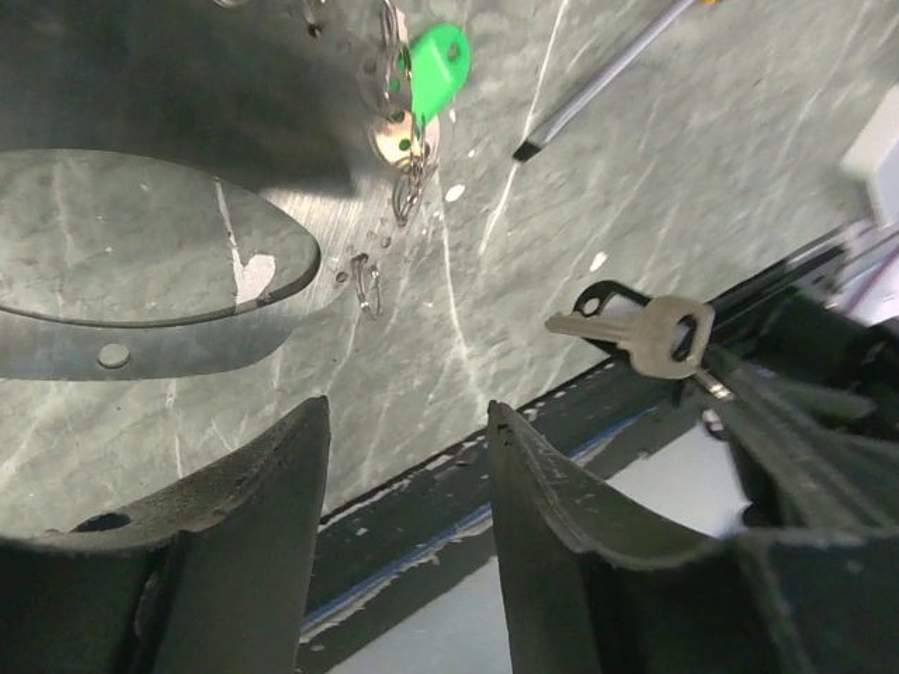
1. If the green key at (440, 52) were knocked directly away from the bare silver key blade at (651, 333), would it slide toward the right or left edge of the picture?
Left.
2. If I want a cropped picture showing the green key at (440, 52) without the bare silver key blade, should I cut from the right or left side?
Right.
